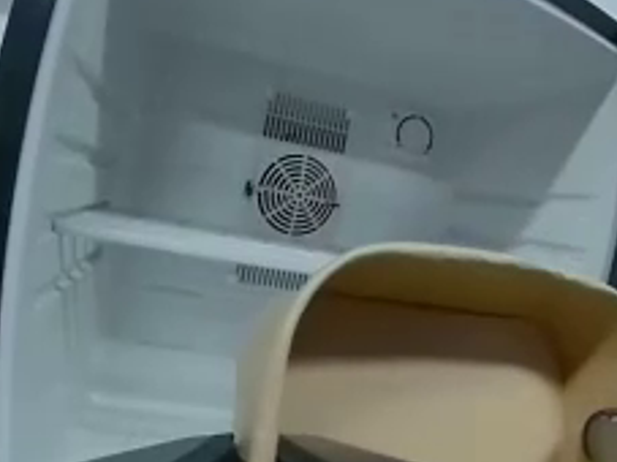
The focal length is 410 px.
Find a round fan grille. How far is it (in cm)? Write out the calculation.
Position in the image: (297, 188)
Edges: (256, 195), (335, 195)
Apparent size = 335 - 256 = 79 px
Real size: about 8.2 cm
Distance = focal length * real size / apparent size = 410 * 8.2 / 79 = 42.6 cm
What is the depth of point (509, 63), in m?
0.29
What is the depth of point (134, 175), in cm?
38.0
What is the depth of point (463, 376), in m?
0.14
